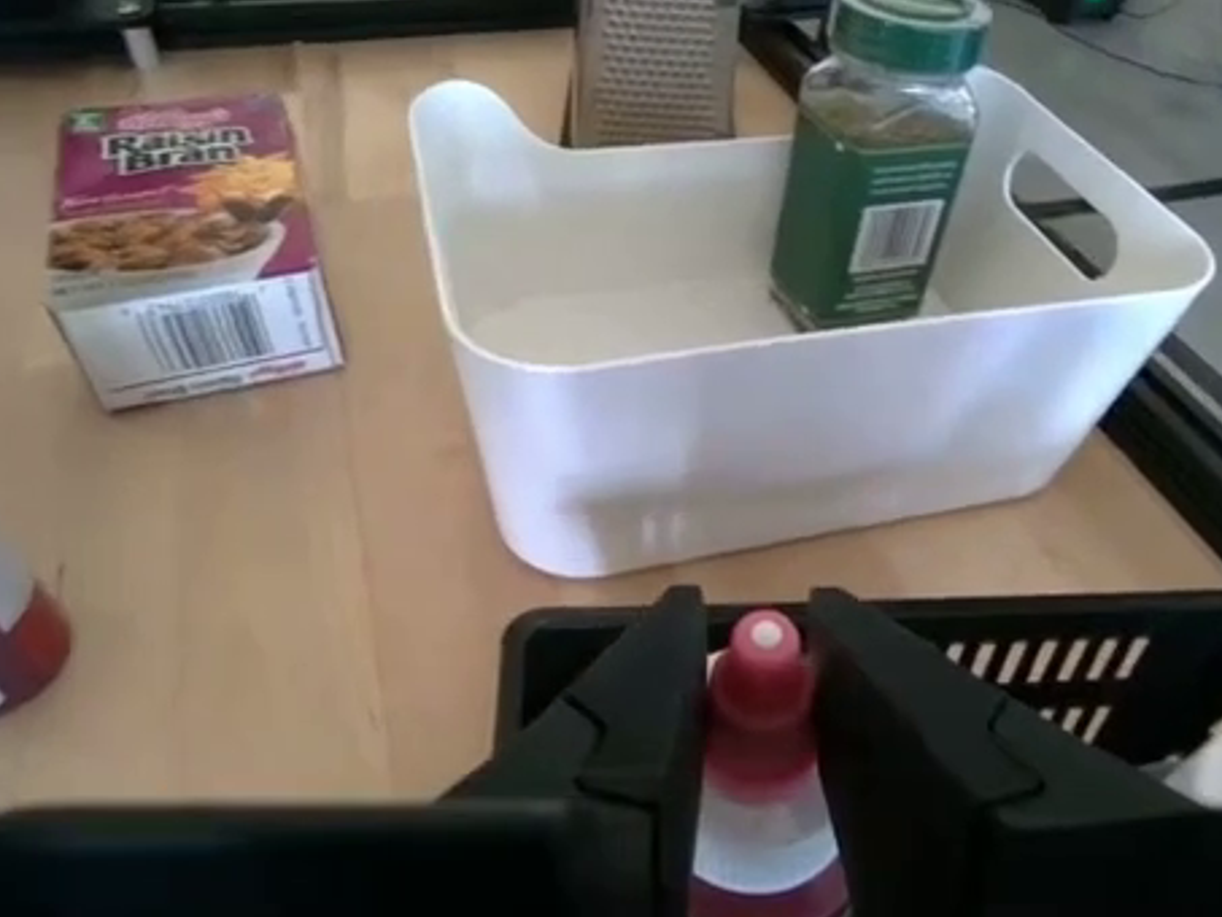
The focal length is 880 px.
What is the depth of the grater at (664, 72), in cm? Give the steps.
Real size ~ 6.2 cm
Opposite edges: (575, 72), (732, 72)
Size in the image = 732 - 575 = 157 px
Depth = focal length * real size / size in the image = 880 * 6.2 / 157 = 34.8 cm
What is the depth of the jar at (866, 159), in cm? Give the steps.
Real size ~ 5.2 cm
Opposite edges: (793, 147), (961, 175)
Size in the image = sqrt((961 - 793)**2 + (175 - 147)**2) = 170 px
Depth = focal length * real size / size in the image = 880 * 5.2 / 170 = 26.9 cm
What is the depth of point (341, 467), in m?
0.261
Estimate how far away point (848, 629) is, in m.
0.092
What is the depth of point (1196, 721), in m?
0.189
